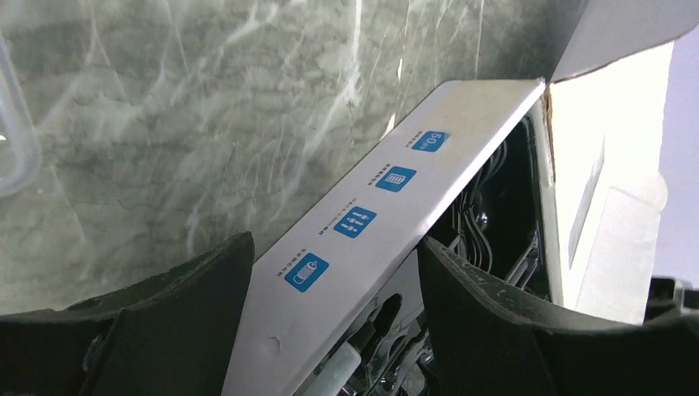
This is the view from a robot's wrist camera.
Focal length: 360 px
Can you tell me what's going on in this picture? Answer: Two dark gripper fingers are positioned around the side of an open white box with blue icons, which holds metal items and sits on a grey marbled surface.
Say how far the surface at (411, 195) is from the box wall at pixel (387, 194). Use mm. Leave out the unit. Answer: 12
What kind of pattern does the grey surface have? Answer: Marble-like, with pale veins
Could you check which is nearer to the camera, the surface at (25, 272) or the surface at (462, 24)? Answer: surface at (25, 272)
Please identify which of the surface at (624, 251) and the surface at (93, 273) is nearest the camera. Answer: surface at (93, 273)
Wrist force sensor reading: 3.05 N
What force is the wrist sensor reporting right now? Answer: The wrist sensor is reporting a force of 3.05 N.
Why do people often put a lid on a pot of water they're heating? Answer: To make it boil faster
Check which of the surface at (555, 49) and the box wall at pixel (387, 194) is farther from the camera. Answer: surface at (555, 49)
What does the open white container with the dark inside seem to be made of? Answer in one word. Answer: Cardboard
